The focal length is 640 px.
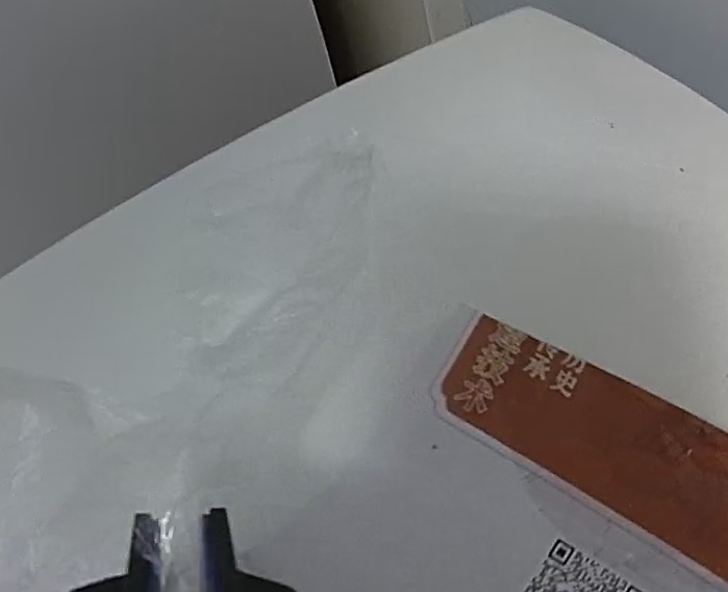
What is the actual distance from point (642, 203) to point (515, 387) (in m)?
0.08

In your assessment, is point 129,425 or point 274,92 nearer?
point 129,425

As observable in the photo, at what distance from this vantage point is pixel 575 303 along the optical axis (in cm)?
16.7

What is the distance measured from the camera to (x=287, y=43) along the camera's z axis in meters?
0.33

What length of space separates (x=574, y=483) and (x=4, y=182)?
0.902ft

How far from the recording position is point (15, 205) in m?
0.28

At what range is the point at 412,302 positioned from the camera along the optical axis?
0.17 m

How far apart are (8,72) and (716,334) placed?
0.940 ft

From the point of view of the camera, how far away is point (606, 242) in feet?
0.58

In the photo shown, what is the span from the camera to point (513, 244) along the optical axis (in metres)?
0.18

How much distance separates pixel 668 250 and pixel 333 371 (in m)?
0.10

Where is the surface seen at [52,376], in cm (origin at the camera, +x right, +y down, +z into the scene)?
(-9.4, 2.4, 17.7)

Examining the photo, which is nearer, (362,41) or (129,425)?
(129,425)

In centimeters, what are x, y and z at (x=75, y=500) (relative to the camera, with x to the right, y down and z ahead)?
(-7.5, 5.4, 15.0)

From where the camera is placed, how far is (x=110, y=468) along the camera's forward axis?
155mm

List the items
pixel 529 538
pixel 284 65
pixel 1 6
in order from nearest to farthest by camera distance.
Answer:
pixel 529 538
pixel 1 6
pixel 284 65

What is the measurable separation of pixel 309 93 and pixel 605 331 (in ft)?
0.80

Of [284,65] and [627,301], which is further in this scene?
[284,65]

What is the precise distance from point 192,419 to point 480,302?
0.08 meters

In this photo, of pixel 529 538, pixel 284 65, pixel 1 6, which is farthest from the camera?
pixel 284 65

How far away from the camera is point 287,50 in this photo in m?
0.33

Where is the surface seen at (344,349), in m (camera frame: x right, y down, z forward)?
(-0.005, 0.014, 0.168)

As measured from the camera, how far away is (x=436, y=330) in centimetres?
16.6
